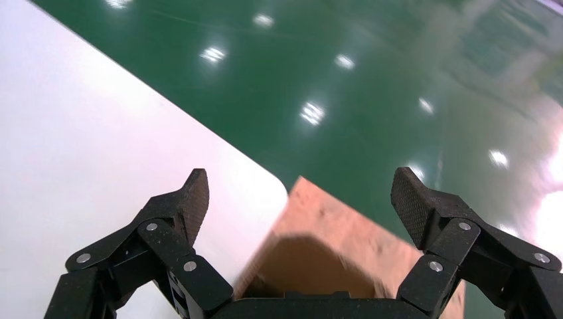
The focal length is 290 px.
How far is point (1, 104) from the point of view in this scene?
457 millimetres

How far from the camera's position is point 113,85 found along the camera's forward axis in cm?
53.9

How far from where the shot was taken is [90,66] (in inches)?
21.41

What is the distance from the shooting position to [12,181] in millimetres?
415

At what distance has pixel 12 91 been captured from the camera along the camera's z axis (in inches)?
18.62

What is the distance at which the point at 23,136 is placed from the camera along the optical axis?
448mm

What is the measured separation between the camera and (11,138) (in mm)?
442

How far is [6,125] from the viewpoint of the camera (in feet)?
1.464

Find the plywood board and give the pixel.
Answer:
(345, 233)
